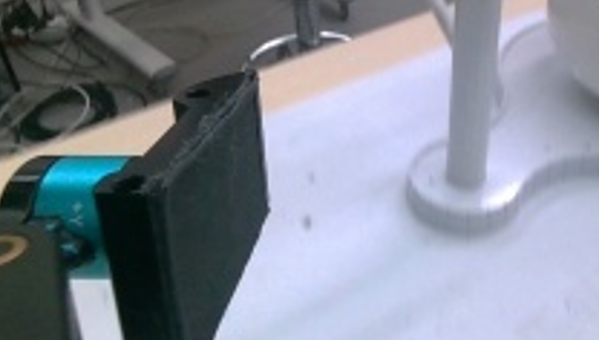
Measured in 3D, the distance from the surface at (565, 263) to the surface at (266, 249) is 0.140 metres.
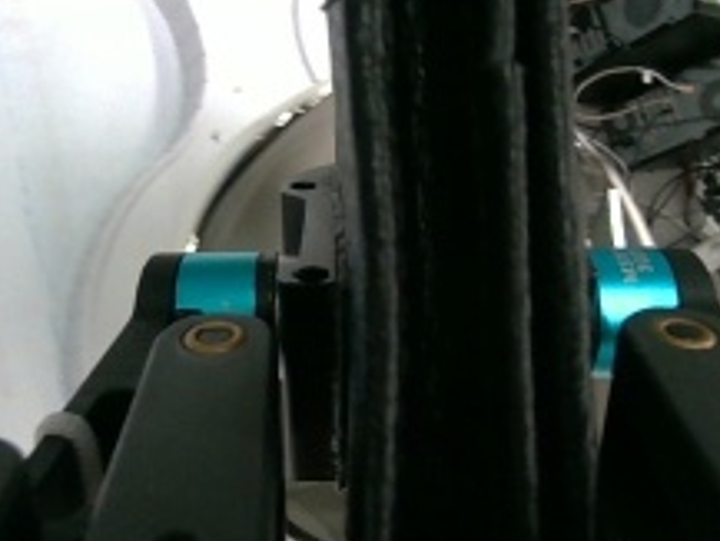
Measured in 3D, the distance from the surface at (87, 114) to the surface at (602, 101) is 1.451 metres.
